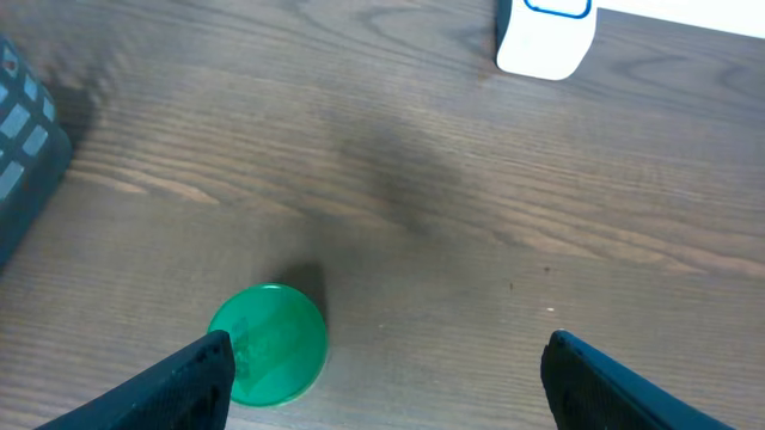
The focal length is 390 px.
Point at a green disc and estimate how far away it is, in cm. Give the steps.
Position in the image: (269, 317)
Endpoints: (252, 287), (292, 399)
Size in the image = sqrt((292 - 252)**2 + (399 - 287)**2) = 119 px
True size ~ 6.4 cm
Depth = focal length * true size / size in the image = 390 * 6.4 / 119 = 21.0 cm
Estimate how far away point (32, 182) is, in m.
0.279
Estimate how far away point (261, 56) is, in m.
0.391
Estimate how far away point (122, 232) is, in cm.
30.3
